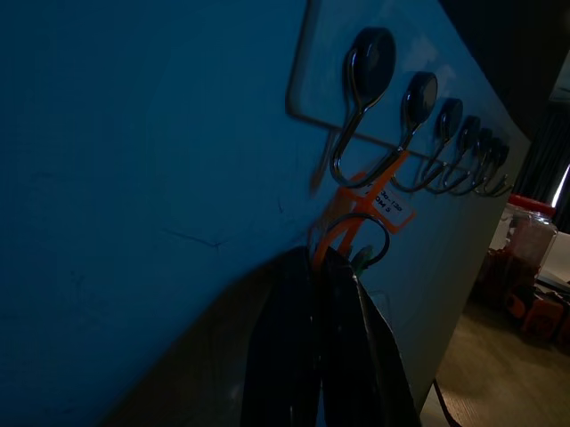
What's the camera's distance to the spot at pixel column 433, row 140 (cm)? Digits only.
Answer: 15.0
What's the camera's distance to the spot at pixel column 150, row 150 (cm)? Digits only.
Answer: 6.5
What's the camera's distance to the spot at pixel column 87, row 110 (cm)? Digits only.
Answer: 5.6
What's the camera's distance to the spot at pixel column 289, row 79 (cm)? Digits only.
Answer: 8.2
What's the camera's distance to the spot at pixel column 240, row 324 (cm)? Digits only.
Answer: 10.1
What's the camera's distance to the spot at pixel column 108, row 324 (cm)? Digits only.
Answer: 7.1
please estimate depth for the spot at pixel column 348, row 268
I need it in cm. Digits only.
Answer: 9.5
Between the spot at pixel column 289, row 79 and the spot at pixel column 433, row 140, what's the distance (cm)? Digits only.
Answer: 9.2
